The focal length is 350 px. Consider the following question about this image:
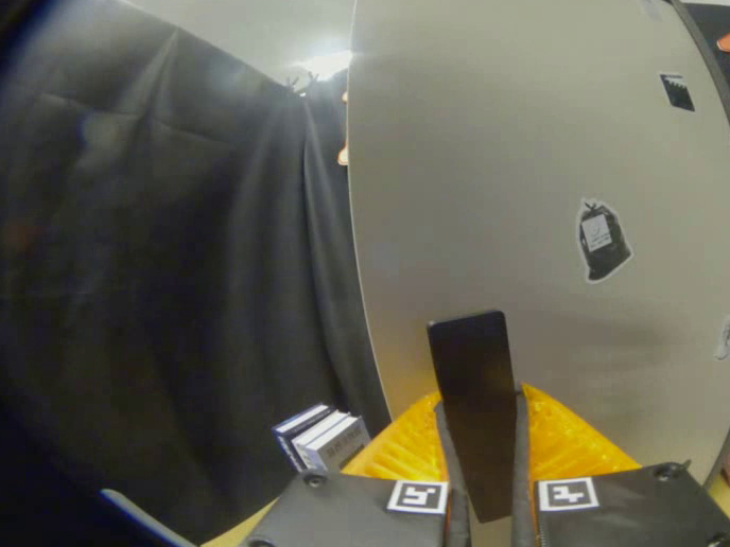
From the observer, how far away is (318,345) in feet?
2.738

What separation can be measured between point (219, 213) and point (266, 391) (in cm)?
51.2

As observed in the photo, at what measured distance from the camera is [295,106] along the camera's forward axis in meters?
1.022

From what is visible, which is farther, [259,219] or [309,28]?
[309,28]

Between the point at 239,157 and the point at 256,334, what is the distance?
539mm

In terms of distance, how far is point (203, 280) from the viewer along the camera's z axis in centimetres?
81.5

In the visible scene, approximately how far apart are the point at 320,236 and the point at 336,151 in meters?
0.264

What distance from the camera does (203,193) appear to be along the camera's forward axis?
825 millimetres

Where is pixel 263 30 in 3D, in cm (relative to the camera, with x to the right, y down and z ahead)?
(-65.3, -127.0, 124.5)

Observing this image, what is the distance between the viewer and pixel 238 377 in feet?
2.610

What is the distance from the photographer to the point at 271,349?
830 millimetres

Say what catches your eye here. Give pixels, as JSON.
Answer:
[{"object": "dark flat handle", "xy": [473, 404]}, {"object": "pale cabinet door", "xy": [537, 171]}]

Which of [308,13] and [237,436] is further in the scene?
[308,13]

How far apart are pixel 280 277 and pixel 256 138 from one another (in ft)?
1.548

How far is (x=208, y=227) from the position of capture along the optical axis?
0.837 m

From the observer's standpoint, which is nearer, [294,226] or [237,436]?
[237,436]

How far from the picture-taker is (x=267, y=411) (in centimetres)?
77.6

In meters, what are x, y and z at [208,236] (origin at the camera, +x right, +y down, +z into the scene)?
(-0.416, -0.093, 0.834)
